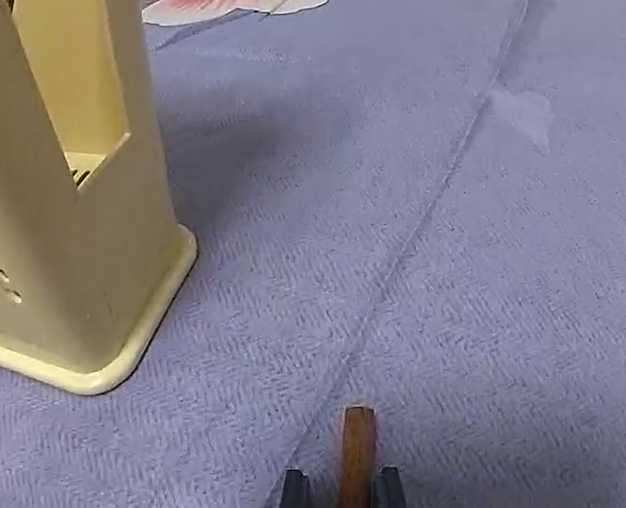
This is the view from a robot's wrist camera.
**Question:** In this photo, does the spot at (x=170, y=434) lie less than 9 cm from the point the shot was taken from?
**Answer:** No

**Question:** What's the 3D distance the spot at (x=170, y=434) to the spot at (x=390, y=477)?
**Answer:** 5.6 cm

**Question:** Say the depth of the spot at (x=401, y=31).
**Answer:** 27.6 cm

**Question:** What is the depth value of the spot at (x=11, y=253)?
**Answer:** 10.9 cm

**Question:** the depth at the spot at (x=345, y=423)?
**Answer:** 13.3 cm

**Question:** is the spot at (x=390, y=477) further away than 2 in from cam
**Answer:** Yes

